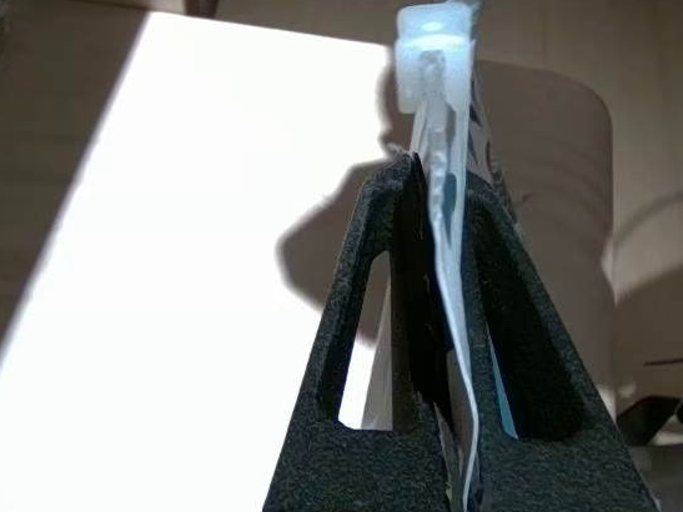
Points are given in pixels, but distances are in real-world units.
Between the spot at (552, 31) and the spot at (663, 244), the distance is 43.7 cm.
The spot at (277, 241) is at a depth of 29.1 cm.
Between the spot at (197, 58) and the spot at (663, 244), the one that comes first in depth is the spot at (197, 58).
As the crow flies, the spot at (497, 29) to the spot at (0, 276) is 122.5 cm.
